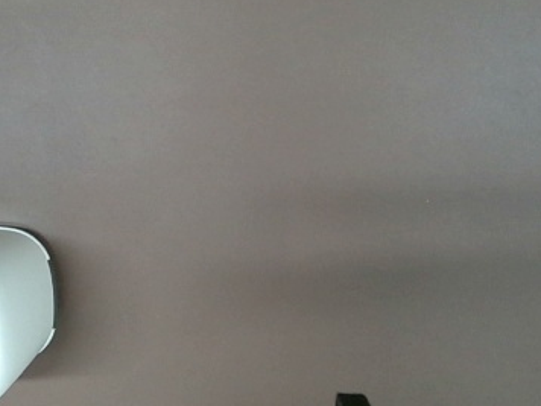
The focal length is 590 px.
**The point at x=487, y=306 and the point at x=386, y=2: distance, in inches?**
12.5 in

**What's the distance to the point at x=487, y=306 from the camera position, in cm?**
62.1 cm

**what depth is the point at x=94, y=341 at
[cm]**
57.8 cm

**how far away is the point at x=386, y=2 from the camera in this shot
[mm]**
581 mm

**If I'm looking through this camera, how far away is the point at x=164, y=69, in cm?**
56.1 cm

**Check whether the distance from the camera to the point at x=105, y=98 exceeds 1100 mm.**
nope

